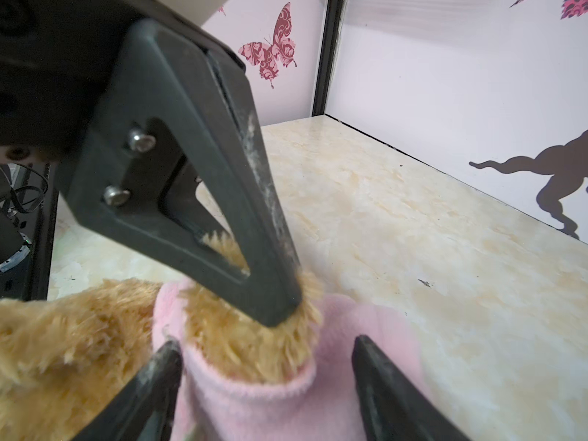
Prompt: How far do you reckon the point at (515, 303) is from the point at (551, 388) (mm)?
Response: 91

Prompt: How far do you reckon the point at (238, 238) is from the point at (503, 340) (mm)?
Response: 350

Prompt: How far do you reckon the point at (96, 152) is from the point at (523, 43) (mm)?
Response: 657

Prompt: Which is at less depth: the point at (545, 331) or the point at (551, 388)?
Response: point at (551, 388)

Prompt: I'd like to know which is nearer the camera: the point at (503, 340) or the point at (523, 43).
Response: point at (503, 340)

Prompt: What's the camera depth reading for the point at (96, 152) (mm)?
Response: 67

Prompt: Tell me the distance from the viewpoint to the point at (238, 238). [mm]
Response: 70

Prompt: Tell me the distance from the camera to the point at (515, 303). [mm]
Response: 339

